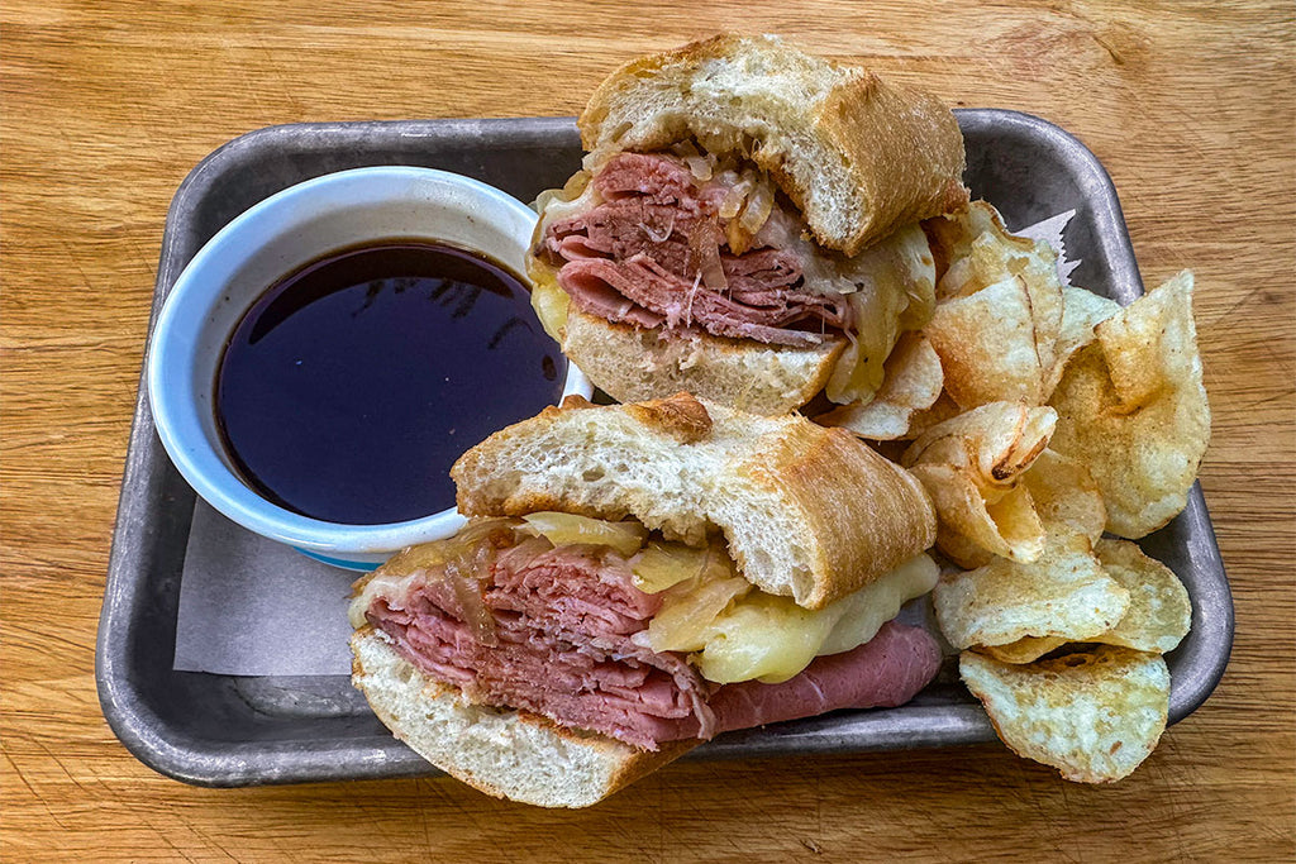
[INFO] gripper opening for the pile of potato chips: 8.2 centimetres
[INFO] the bowl of au jus at (353, 357) depth estimate: 30.3 centimetres
[INFO] the pink sliced beef at (600, 655) z-depth: 25.4 centimetres
[INFO] the pile of potato chips or the crusty bread crust at (710, 487) farther away: The pile of potato chips
